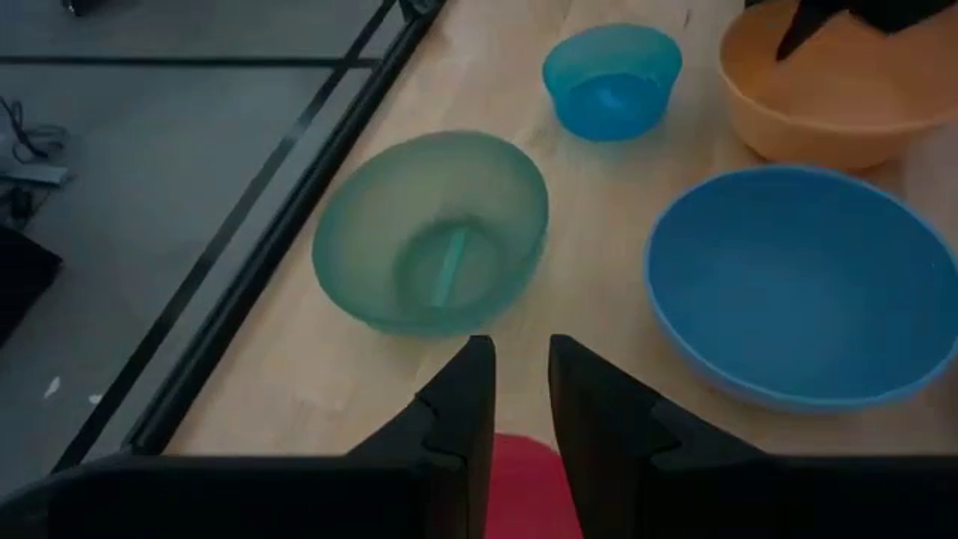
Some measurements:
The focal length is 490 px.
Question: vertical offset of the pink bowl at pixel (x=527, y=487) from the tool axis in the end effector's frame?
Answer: down 0.161 meters

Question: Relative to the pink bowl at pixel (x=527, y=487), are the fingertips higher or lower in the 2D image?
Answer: higher

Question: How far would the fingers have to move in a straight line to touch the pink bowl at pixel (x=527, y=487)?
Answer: 0.208 meters

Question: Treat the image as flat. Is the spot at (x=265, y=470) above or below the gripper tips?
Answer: below

